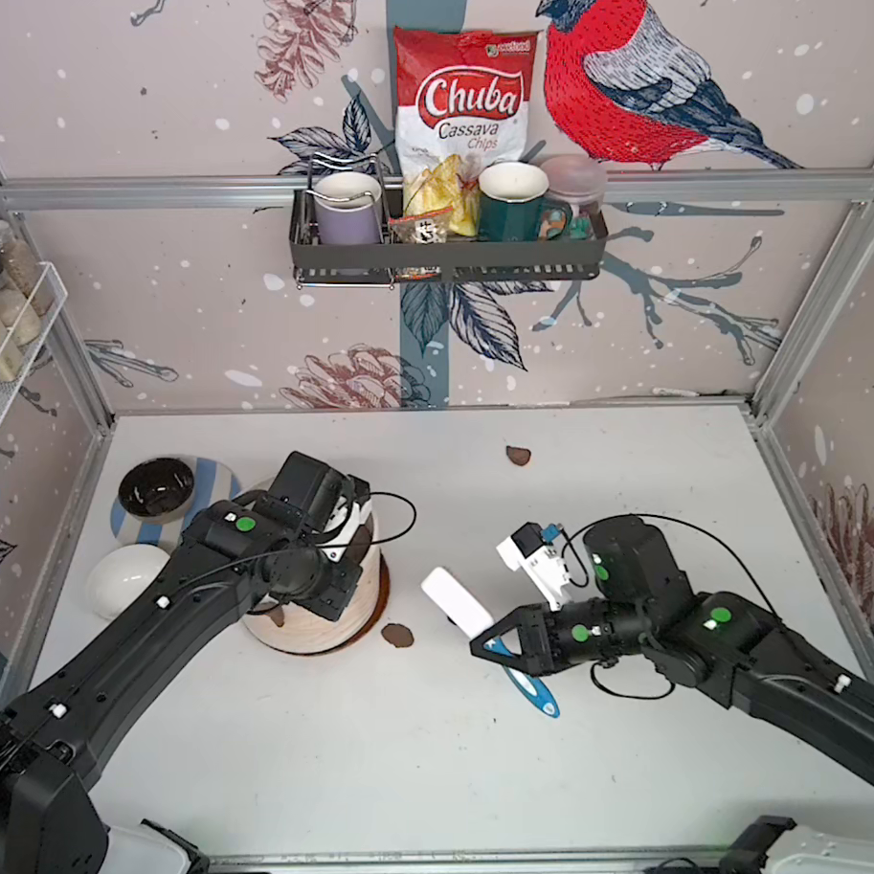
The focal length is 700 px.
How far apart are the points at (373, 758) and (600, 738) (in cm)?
28.4
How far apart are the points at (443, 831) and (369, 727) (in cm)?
14.9
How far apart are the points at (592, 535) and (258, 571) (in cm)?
30.2
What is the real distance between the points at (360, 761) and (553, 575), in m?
0.363
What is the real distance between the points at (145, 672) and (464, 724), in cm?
51.6
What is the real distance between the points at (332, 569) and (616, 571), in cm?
28.4
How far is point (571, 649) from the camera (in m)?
0.660
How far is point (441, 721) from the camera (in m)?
0.886
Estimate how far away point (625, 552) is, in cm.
59.9
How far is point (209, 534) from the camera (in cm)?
56.2
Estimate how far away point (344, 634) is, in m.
0.900
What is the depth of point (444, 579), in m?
0.747
